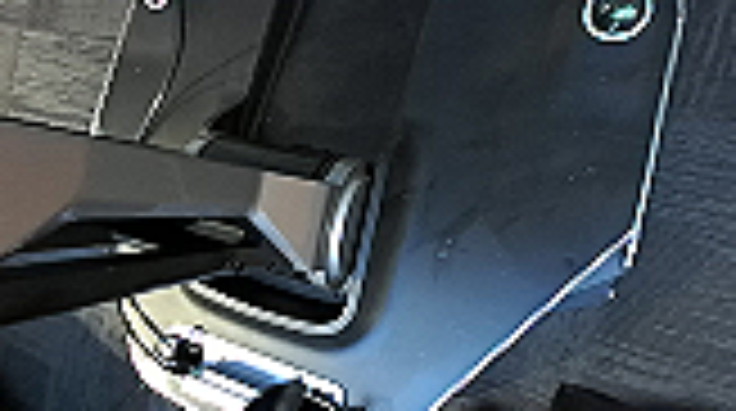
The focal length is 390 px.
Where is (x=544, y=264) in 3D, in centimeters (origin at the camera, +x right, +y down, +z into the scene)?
(16.0, 5.3, 36.0)

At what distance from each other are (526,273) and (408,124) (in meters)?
0.185

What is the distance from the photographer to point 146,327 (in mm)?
458

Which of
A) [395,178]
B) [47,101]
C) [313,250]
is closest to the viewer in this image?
[313,250]

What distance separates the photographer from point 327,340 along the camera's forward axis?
1.322ft

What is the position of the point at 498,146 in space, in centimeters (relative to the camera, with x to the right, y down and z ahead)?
(12.6, -5.7, 38.3)

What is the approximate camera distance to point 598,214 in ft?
1.161

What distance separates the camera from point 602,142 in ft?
1.180

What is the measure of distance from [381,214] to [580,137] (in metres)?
0.198

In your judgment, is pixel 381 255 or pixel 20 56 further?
pixel 20 56

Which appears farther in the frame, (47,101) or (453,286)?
(47,101)

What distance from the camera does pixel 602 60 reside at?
36.7 centimetres

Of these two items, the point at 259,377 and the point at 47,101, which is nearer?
the point at 259,377

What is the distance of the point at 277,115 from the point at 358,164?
180mm

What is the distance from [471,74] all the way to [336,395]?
35.0cm

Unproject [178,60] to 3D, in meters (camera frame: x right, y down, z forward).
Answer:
(-0.245, -0.187, 0.505)

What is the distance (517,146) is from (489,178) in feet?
0.128

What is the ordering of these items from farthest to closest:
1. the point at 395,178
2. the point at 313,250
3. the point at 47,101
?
the point at 47,101
the point at 395,178
the point at 313,250

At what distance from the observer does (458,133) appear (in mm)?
396

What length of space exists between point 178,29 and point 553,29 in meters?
0.446

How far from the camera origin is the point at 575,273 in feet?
1.159

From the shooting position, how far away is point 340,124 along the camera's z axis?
0.466 m

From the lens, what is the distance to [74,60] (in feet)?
2.958
